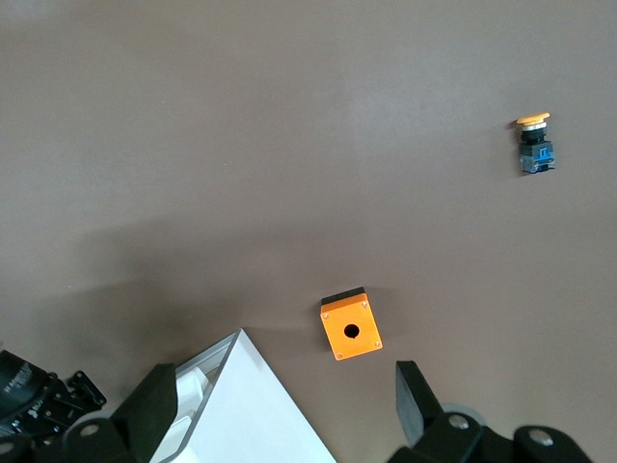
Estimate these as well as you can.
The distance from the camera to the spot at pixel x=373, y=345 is 54 cm.
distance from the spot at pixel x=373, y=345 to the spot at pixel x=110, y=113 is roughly 53 cm
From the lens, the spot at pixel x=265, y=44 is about 53 cm away.
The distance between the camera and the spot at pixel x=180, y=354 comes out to 63 cm.
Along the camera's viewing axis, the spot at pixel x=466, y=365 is 60 cm out.
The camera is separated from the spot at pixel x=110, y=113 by 56 cm.
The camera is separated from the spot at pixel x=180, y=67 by 54 cm.
